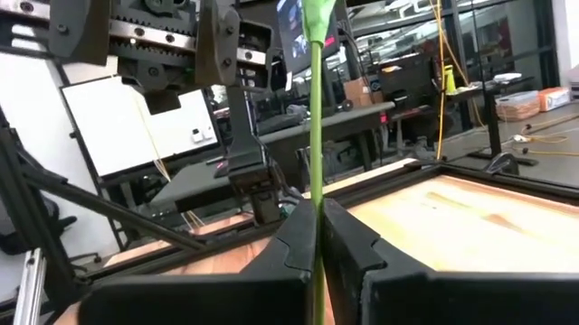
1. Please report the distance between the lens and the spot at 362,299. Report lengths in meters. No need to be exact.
0.06 meters
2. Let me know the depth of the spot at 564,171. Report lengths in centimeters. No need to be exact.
228 centimeters
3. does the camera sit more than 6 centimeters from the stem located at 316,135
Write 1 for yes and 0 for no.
1
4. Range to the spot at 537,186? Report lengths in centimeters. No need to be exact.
43 centimeters
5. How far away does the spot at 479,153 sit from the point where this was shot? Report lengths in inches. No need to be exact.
123 inches
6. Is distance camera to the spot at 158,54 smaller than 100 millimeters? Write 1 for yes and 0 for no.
0
